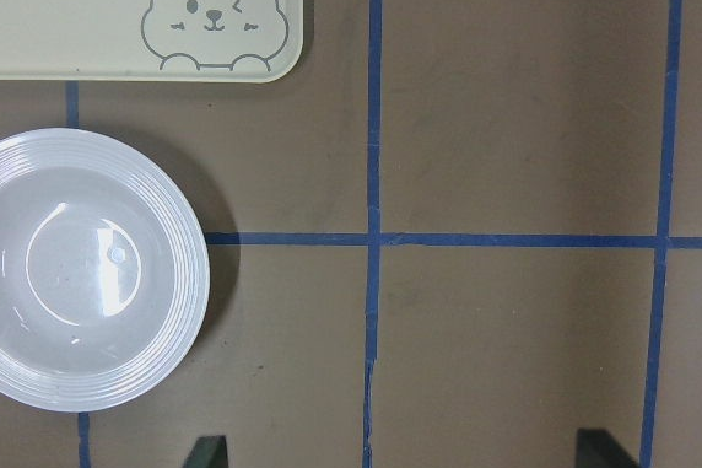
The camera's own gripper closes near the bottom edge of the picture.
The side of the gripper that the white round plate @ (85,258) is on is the left.
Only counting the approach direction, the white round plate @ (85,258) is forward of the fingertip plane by 307 mm.
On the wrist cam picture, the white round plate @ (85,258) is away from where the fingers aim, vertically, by 14 mm up.
